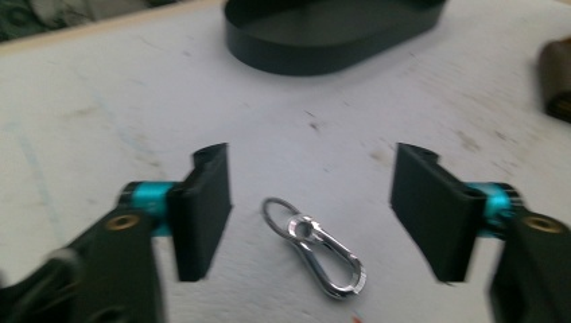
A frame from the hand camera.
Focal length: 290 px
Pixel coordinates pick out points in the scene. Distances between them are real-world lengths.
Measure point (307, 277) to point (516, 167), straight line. Just about 17.0 cm.
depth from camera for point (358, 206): Its depth is about 17.6 cm.
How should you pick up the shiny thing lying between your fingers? I should close my fingers across its narrow sides near the middle, since it's slim and smooth and could slip.
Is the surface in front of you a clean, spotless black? No, the surface is a whitish colour with stains and marks on it.
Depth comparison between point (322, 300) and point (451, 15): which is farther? That's point (451, 15).
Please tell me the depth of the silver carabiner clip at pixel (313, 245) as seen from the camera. Its depth is about 15.8 cm.
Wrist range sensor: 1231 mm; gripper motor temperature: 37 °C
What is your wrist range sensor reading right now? My wrist range sensor reads 1231 mm.
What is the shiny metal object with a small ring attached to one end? It's a carabiner clip, also called a snap hook.
